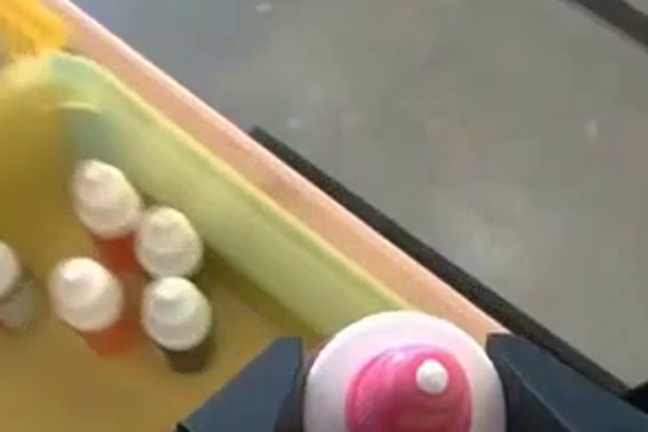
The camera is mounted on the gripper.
> how far away is the tiny white-capped bottle at (164, 242) from the camera in this shot
Answer in inches. No need to be exact. Format: JSON
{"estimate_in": 8}
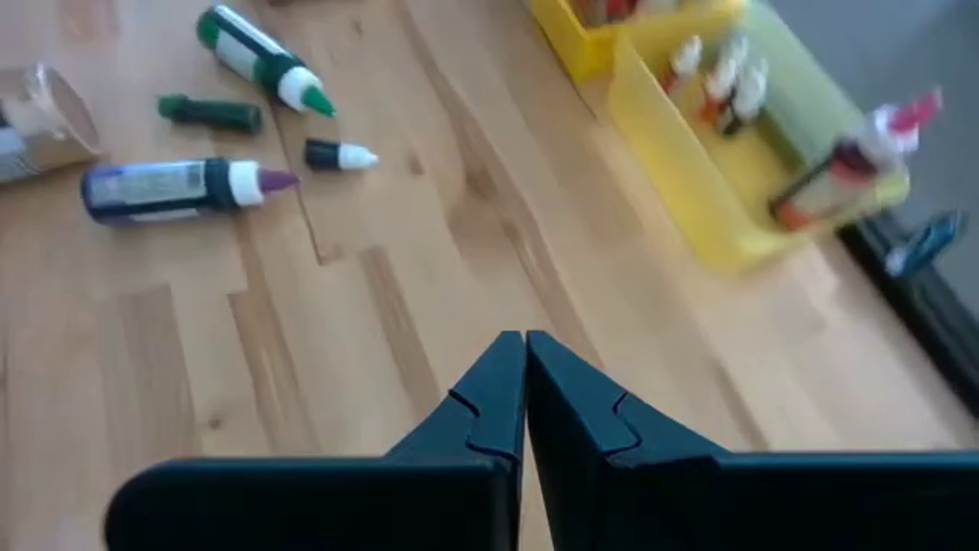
> how far away is the green bottle at (242, 46) from the camera in this shot
Answer in inches. No need to be exact. Format: JSON
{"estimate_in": 13}
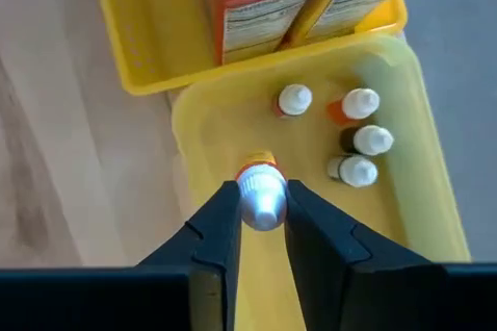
> how far away is the tiny white-capped bottle at (352, 169) from the camera in this shot
Answer in inches. No need to be exact. Format: JSON
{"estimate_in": 8}
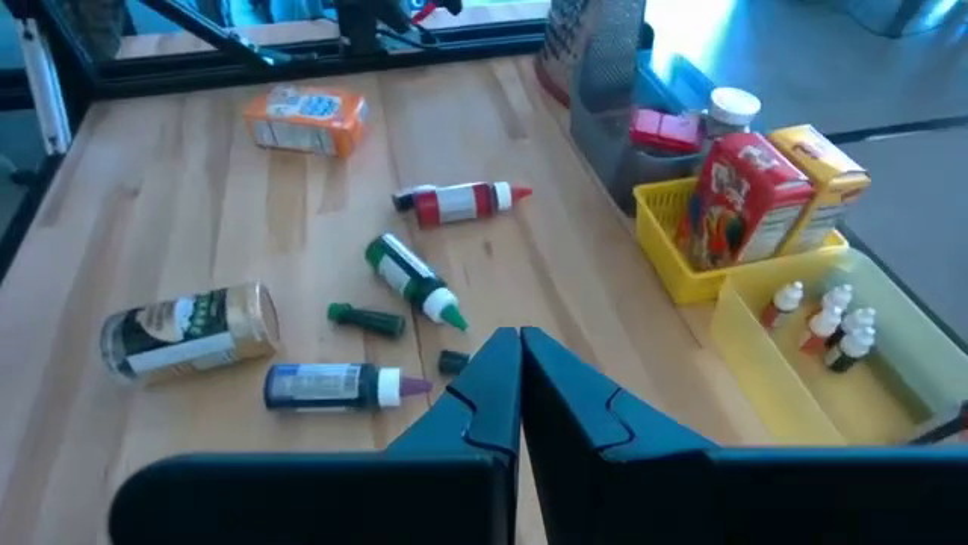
> how far away is the green bottle at (395, 262) from the camera in this shot
Answer in inches. No need to be exact. Format: JSON
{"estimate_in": 17}
